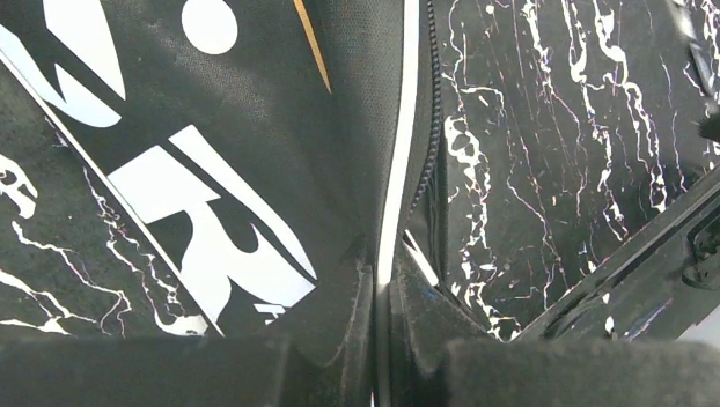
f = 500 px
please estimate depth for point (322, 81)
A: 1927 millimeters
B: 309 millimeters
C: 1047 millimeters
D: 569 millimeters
B
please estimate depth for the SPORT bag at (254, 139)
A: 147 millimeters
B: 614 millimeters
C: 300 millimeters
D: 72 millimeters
C
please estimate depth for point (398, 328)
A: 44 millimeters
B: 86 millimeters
B
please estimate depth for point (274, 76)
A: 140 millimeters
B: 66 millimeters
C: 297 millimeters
C
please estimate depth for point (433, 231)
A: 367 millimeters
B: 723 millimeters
A
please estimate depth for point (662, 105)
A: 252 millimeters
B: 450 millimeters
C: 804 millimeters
B
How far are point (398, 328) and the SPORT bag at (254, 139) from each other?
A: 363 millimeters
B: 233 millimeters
B
